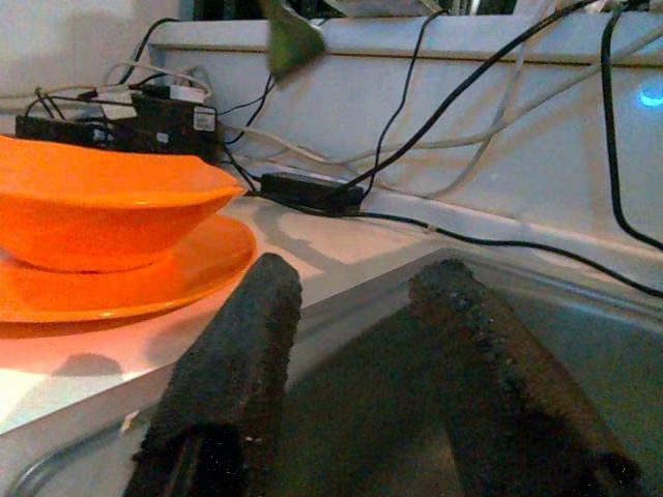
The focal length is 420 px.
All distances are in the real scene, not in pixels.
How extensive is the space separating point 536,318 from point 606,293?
6.6 cm

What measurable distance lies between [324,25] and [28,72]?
0.454 metres

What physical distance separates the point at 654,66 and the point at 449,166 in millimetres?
197

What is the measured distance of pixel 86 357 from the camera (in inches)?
7.20

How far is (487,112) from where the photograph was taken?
17.09 inches

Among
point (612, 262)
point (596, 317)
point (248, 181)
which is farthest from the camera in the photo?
point (248, 181)

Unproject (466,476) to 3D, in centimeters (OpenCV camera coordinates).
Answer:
(2.3, 3.9, 7.0)

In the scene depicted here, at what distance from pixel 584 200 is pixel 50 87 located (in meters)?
0.752

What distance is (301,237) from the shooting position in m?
0.407

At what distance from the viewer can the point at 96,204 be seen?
0.635ft

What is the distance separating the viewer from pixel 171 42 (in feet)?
2.290

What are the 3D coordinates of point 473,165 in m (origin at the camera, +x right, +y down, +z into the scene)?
(0.159, -0.088, 0.456)

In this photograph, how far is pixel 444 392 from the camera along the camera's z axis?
0.078m

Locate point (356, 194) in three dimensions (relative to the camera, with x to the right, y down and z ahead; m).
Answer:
(0.033, -0.063, 0.515)

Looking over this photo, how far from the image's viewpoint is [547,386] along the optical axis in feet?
0.201

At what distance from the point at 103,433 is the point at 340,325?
13.3 cm

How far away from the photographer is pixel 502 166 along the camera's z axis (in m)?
0.441

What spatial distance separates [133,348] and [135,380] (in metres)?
0.031

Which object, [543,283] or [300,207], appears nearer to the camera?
[543,283]

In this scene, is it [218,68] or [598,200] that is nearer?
[598,200]

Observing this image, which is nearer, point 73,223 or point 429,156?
point 73,223

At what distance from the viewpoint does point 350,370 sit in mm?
239

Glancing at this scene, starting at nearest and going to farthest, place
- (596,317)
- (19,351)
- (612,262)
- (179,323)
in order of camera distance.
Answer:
(19,351)
(179,323)
(596,317)
(612,262)
